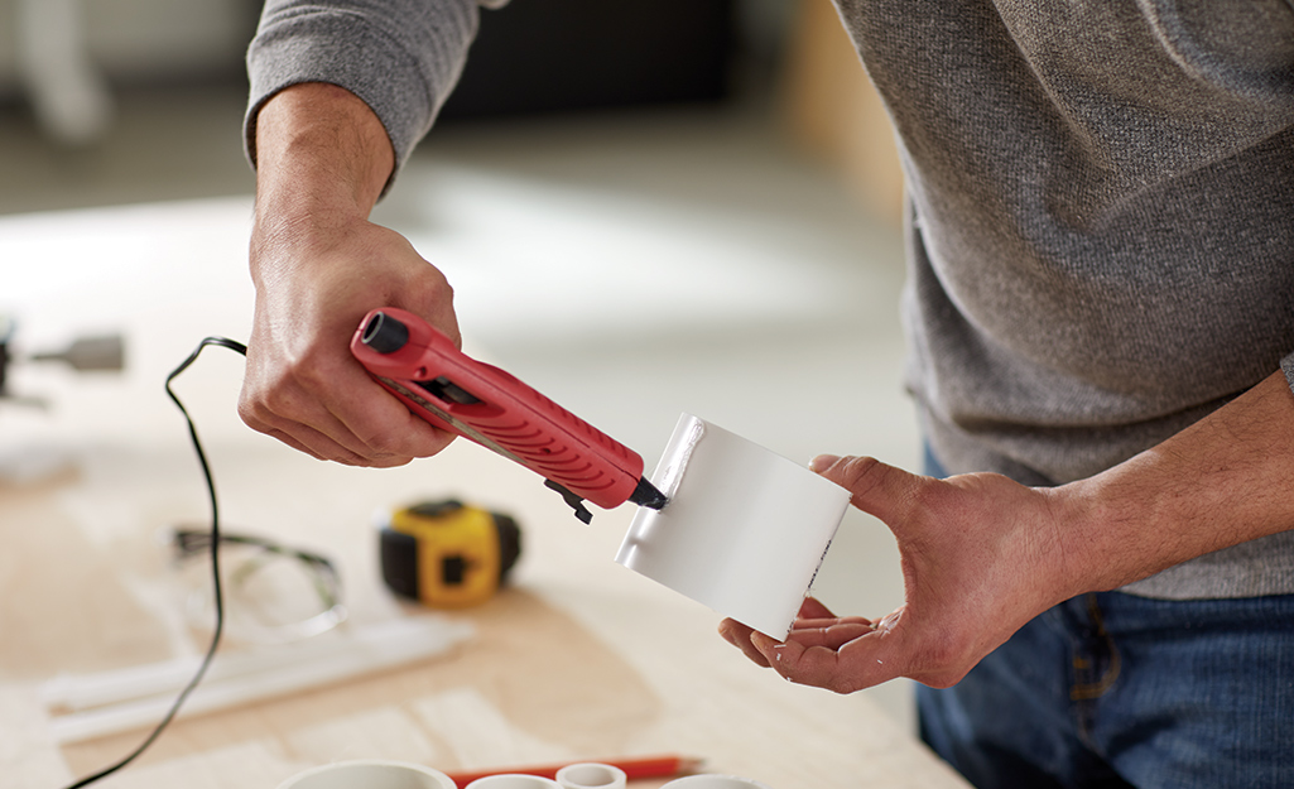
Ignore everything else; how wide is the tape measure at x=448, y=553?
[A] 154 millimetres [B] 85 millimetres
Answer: [B] 85 millimetres
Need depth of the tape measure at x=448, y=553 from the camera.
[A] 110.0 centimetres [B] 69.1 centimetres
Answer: [A] 110.0 centimetres
